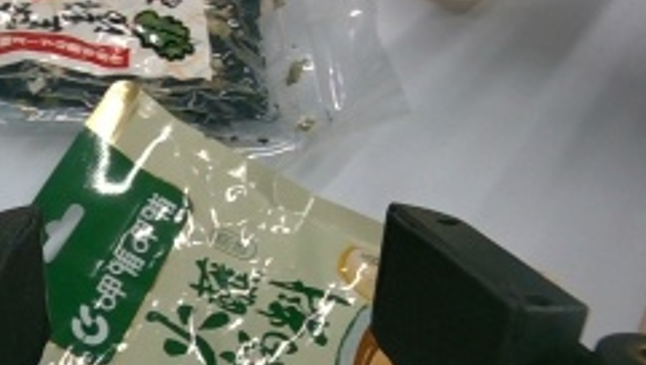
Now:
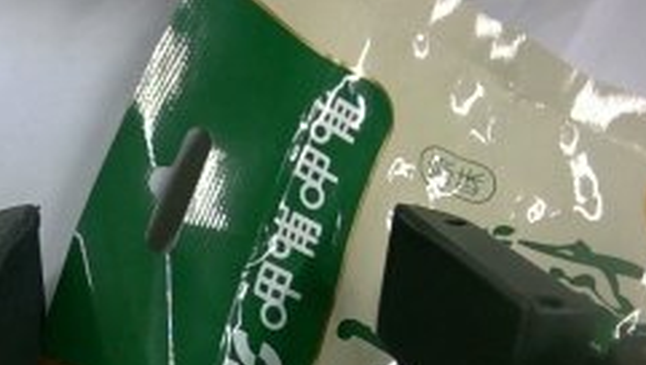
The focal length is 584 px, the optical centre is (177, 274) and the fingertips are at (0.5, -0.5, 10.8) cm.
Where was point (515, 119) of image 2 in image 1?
[272, 216]
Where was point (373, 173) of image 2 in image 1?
[179, 238]
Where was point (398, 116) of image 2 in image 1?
[196, 210]
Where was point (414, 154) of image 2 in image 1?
[206, 230]
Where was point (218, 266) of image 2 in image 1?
[79, 274]
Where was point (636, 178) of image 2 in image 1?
[334, 248]
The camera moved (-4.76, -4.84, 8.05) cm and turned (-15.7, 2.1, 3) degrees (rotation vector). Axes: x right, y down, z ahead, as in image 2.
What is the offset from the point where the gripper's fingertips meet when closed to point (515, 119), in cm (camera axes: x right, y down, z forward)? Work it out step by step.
Same point in image 1: (272, 216)
Lens distortion: small
With the camera's turn undone = (272, 216) rotated by (15.7, -2.1, -3) degrees = (248, 41)
Shift in x = 248 - 515 = -267 px
Pixels from centre = 248 - 177 = 71 px
Depth = (focal length * move right - pixels from centre * move ahead) / shift = (584 * (-4.76) - 71 * 8.05) / (-267) = (-2779.84 - 571.55) / (-267) = -3351.39 / (-267) = 12.6 cm
Right of the camera = (x - centre x) * depth / focal length = (515 - 177) * 12.6 / 584 = 7.3 cm
Down from the camera = (y - centre y) * depth / focal length = (119 - 274) * 12.6 / 584 = -3.3 cm
From the fingertips = (right, down, depth) - fingertips = (7.3, -3.3, 12.6) - (0.5, -0.5, 10.8) = (6.8, -2.8, 1.8) cm
Would the fingertips close on that exact spot? no
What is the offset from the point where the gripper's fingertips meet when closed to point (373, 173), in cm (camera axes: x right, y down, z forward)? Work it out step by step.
Same point in image 1: (179, 238)
Lens distortion: small
With the camera's turn undone = (179, 238) rotated by (15.7, -2.1, -3) degrees = (151, 71)
Shift in x = 151 - 373 = -222 px
Pixels from centre = 151 - 177 = -26 px
Depth = (focal length * move right - pixels from centre * move ahead) / shift = (584 * (-4.76) - (-26) * 8.05) / (-222) = (-2779.84 - (-209.3)) / (-222) = -2570.54 / (-222) = 11.6 cm
Right of the camera = (x - centre x) * depth / focal length = (373 - 177) * 11.6 / 584 = 3.9 cm
Down from the camera = (y - centre y) * depth / focal length = (173 - 274) * 11.6 / 584 = -2.0 cm
From the fingertips = (right, down, depth) - fingertips = (3.9, -2.0, 11.6) - (0.5, -0.5, 10.8) = (3.4, -1.5, 0.8) cm
Would the fingertips close on that exact spot? maybe
